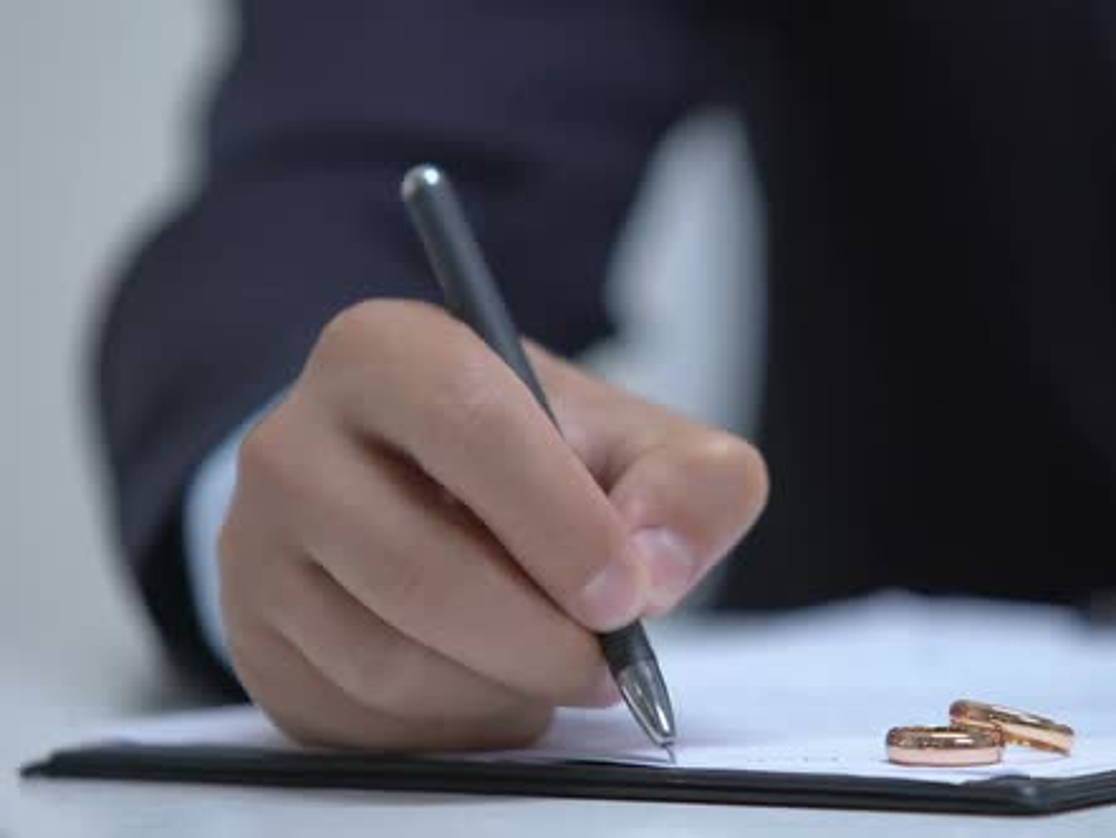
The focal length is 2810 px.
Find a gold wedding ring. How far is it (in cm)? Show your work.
Pixel: (1013, 725)
Opposite edges: (953, 710), (1074, 743)
Apparent size = √((1074 - 953)² + (743 - 710)²) = 125 px
Actual size ≈ 2.5 cm
Depth = focal length × actual size / apparent size = 2810 × 2.5 / 125 = 56.2 cm
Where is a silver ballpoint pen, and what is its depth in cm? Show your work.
Pixel: (508, 347)
Opposite edges: (422, 165), (675, 761)
Apparent size = √((675 - 422)² + (761 - 165)²) = 647 px
Actual size ≈ 13.6 cm
Depth = focal length × actual size / apparent size = 2810 × 13.6 / 647 = 59.1 cm
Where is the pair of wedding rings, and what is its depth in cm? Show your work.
Pixel: (975, 735)
Opposite edges: (884, 745), (1069, 728)
Apparent size = √((1069 - 884)² + (745 - 728)²) = 186 px
Actual size ≈ 3.6 cm
Depth = focal length × actual size / apparent size = 2810 × 3.6 / 186 = 54.4 cm
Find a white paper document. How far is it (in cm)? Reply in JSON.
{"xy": [864, 695], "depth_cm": 68.6}
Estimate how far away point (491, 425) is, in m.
0.555
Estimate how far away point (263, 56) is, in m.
0.970
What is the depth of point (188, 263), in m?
0.828
